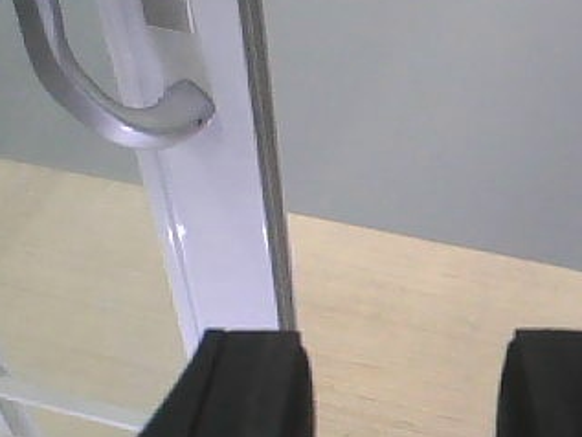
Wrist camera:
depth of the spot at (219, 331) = 0.12 m
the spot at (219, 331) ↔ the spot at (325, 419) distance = 1.13 m
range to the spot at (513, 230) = 1.43 m
